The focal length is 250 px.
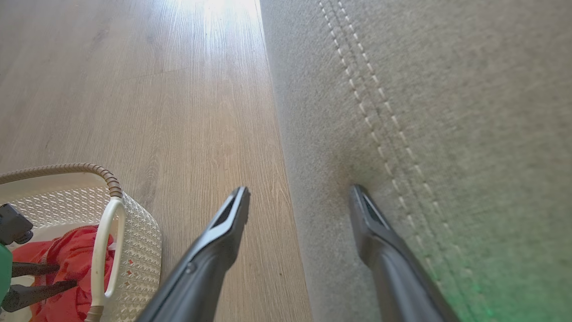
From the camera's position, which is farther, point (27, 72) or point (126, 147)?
point (27, 72)

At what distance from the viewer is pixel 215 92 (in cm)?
55.9

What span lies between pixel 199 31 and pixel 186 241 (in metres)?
0.554

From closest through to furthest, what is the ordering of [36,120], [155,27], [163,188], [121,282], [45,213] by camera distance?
[121,282] < [45,213] < [163,188] < [36,120] < [155,27]

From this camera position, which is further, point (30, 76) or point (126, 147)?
point (30, 76)

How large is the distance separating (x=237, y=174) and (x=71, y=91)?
0.488 meters

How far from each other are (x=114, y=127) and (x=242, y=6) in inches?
19.01

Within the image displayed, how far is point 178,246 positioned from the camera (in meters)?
0.406

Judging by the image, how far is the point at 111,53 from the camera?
65.7 cm

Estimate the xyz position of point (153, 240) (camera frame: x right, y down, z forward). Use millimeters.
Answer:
(-194, 116, 374)

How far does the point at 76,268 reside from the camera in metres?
0.333

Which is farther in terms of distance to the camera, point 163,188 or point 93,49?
point 93,49

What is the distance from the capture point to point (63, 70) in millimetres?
639

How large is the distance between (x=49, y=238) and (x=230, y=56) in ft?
1.630

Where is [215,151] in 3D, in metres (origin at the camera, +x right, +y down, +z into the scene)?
(-0.136, -0.018, 0.487)

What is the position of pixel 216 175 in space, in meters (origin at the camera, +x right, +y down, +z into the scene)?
(-0.126, 0.026, 0.462)

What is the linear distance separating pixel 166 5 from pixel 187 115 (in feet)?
1.515

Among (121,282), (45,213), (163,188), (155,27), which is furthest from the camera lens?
(155,27)

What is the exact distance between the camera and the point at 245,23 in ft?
2.216

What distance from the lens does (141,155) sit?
0.494m

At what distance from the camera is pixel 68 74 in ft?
2.066

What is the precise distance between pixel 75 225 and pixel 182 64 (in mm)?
412

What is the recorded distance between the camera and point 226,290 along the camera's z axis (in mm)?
370
